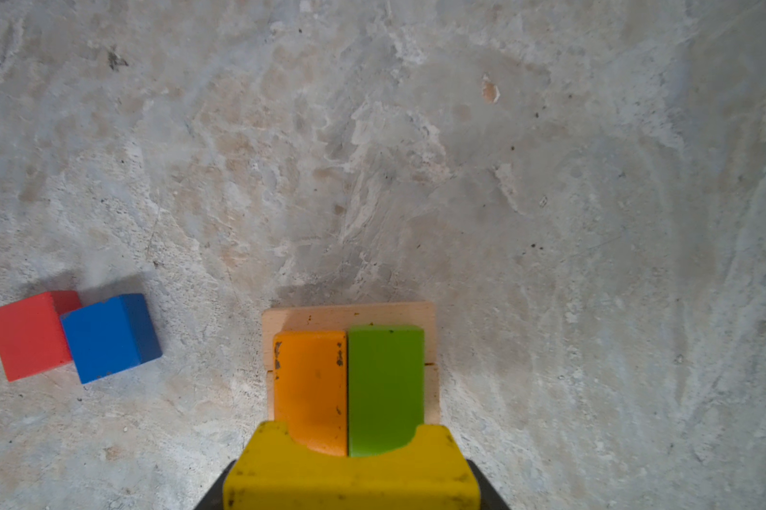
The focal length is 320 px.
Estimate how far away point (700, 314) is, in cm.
15.4
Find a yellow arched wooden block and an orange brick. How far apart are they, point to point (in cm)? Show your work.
Yellow arched wooden block: pixel (308, 505), depth: about 7.2 cm
Orange brick: pixel (308, 372), depth: about 12.6 cm
Gap across the image: about 1.6 cm
Depth gap = 12.6 - 7.2 = 5.4 cm
Total distance = sqrt(gap across the image^2 + depth gap^2) = sqrt(1.6^2 + 5.4^2) = 5.6 cm
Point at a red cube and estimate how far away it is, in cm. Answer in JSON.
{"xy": [26, 326], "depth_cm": 14.1}
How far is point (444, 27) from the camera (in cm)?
15.1
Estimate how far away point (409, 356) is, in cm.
12.5
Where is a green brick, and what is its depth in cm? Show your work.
Location: (386, 348)
Edge pixels: (348, 391), (423, 391)
Span in the image = 423 - 348 = 75 px
Physical span: about 2.9 cm
Depth = focal length * physical span / span in the image = 320 * 2.9 / 75 = 12.4 cm
